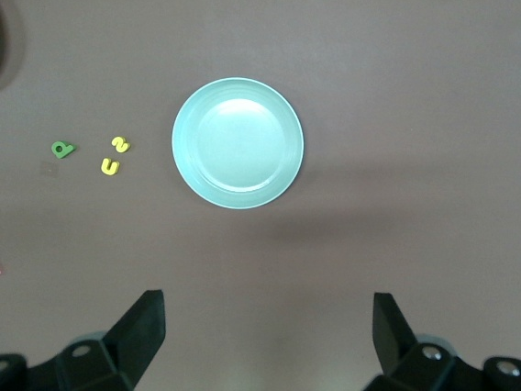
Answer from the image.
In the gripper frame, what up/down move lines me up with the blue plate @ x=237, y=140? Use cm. up: 6.3
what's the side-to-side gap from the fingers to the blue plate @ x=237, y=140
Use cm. left: 7.7
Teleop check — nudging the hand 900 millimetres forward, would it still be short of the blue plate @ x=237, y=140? Nope.
